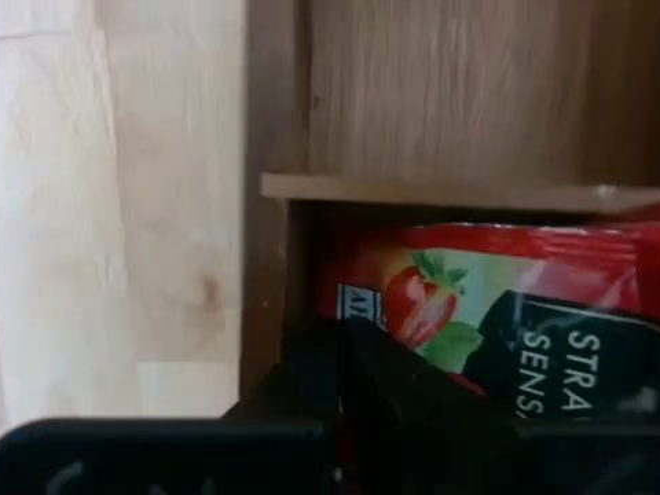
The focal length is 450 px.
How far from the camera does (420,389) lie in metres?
0.067

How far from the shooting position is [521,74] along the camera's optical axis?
0.119 meters

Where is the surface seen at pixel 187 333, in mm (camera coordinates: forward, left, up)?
(131, 43, -26)

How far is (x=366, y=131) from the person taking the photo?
12.1 centimetres

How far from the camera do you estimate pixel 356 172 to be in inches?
4.83

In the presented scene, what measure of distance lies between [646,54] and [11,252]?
18.6cm

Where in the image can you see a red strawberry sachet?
(498, 296)

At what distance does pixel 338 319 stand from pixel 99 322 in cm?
8.0

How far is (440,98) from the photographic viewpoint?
12.0 centimetres

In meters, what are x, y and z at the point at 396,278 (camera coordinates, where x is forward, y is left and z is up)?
(0.102, -0.015, -0.007)

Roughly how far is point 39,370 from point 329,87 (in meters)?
0.127

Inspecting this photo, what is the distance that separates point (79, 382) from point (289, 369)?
0.101 meters

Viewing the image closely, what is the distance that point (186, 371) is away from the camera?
13.3 centimetres

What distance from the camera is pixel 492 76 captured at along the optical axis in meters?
0.119

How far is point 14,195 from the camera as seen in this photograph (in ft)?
0.418
